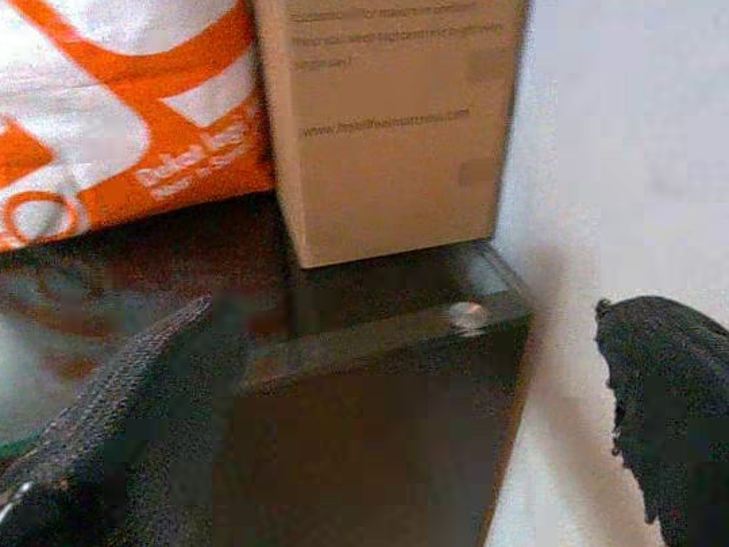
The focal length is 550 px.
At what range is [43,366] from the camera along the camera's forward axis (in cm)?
38.0

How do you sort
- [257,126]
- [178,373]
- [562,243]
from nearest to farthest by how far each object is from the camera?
[178,373] → [562,243] → [257,126]

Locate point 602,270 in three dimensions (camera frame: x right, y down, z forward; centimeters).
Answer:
(15.5, -0.2, 34.9)

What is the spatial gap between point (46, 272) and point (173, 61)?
8.06 inches

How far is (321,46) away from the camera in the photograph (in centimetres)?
33.5

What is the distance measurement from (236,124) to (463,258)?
22.4 cm

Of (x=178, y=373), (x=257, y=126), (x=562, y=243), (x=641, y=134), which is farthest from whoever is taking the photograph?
(x=257, y=126)

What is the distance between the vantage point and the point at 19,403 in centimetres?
35.7

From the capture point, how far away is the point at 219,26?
0.421 meters

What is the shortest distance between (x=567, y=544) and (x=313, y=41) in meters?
0.460

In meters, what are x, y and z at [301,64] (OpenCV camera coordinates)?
(-0.039, -0.131, 0.339)

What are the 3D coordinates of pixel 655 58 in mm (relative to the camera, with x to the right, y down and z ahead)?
(149, -110, 271)

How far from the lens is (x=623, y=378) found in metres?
0.094

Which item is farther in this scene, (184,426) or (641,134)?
(641,134)

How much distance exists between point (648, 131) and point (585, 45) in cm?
7.2

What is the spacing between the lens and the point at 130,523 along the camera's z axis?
65mm

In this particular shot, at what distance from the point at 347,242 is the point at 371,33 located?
162mm

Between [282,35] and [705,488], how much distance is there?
12.71 inches

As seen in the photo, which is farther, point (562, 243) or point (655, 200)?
point (562, 243)

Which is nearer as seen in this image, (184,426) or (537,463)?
(184,426)

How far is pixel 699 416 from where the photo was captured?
7.4 cm

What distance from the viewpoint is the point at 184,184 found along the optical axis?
478mm

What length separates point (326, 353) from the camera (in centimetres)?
38.3
